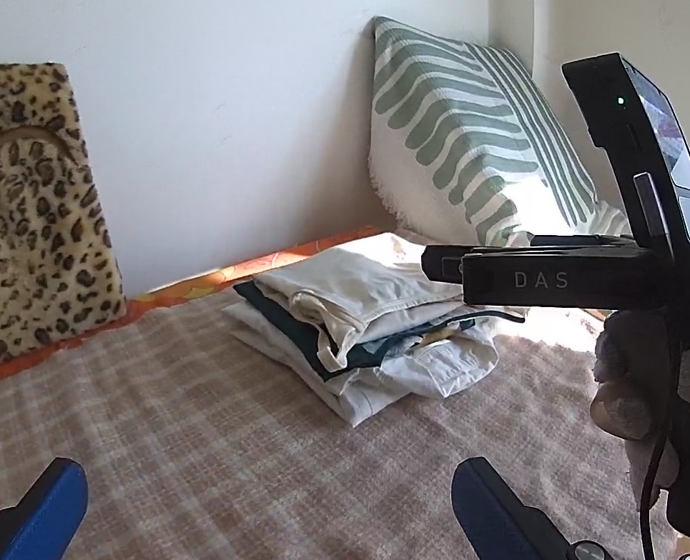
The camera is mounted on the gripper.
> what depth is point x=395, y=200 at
0.829 m
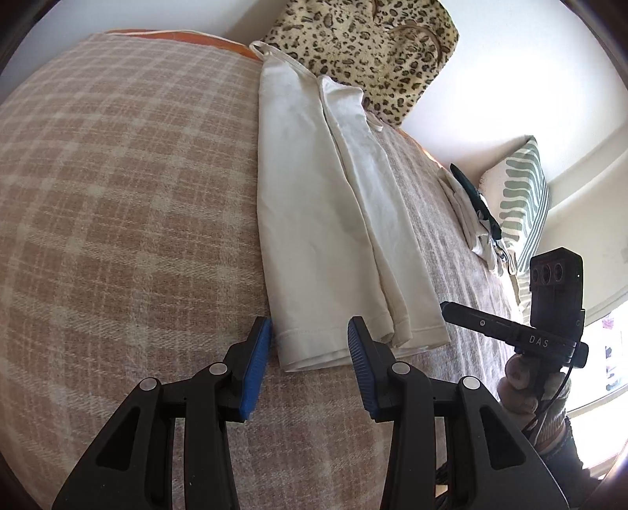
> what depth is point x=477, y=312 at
0.171 m
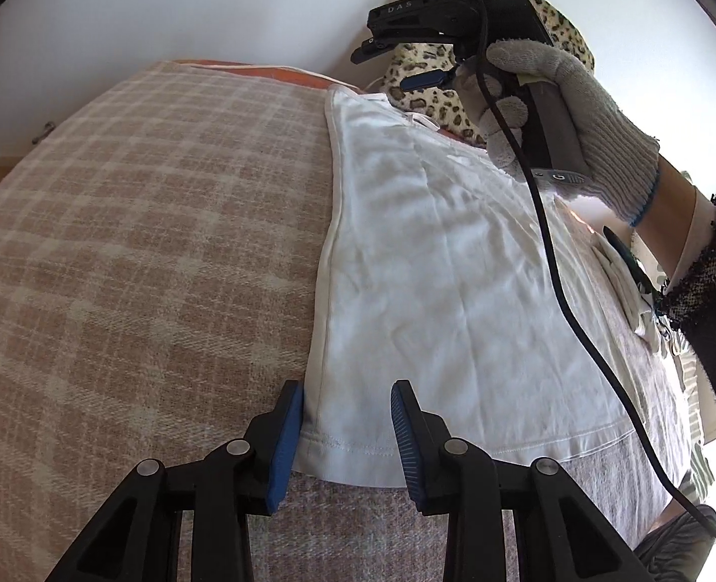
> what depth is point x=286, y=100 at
0.294 m
